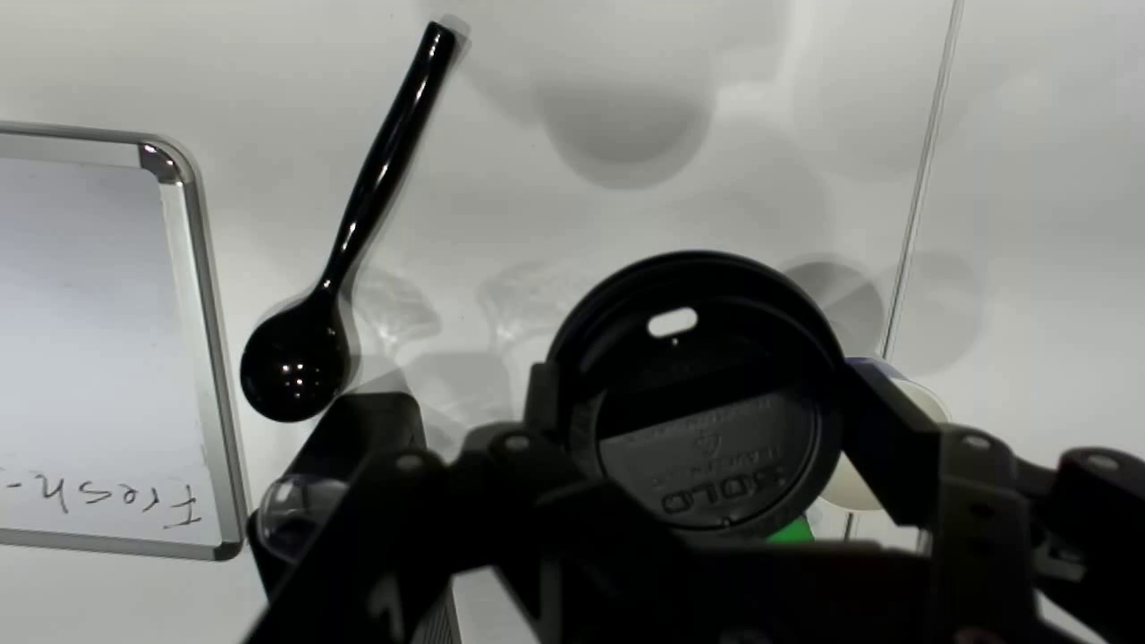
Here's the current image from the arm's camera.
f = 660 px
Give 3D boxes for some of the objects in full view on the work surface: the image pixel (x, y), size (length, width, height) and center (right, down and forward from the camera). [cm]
- black plastic spoon: [294, 363], [23.8, 5.4, 2.5], [-12.2, -4.6, 35.9] cm

